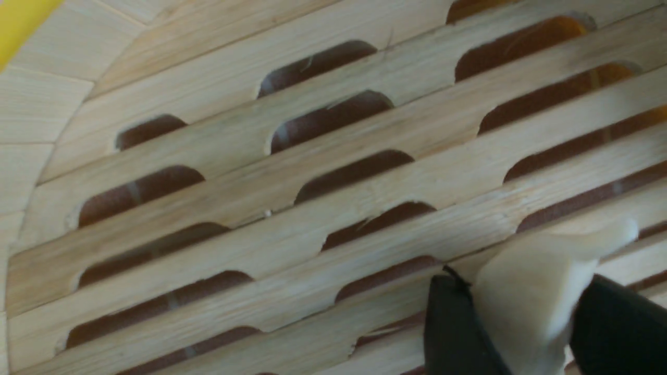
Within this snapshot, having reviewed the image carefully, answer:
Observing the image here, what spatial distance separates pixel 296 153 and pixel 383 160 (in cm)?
2.3

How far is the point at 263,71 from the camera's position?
126mm

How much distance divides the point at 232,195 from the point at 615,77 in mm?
107

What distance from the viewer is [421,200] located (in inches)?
4.94

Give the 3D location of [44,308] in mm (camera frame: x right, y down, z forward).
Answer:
(-78, 31, 126)

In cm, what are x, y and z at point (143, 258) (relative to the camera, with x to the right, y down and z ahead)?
(-5.2, 1.7, 12.6)

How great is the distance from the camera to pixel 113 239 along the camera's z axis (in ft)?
0.413

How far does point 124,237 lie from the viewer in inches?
4.96

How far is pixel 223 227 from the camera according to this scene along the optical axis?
0.126 metres

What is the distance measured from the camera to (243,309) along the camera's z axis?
126 millimetres

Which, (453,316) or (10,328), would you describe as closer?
(453,316)

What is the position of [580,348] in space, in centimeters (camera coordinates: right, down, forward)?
(5.6, 3.6, 10.9)

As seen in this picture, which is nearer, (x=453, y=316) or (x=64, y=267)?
(x=453, y=316)

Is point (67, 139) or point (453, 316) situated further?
point (67, 139)

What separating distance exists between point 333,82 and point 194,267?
6.2 centimetres

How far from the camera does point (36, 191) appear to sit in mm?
125

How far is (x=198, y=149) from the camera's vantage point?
0.415 feet

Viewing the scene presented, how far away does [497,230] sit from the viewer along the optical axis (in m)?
0.126

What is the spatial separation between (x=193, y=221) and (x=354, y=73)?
5.8 cm

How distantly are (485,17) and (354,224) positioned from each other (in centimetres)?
6.4

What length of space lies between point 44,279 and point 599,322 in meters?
0.137
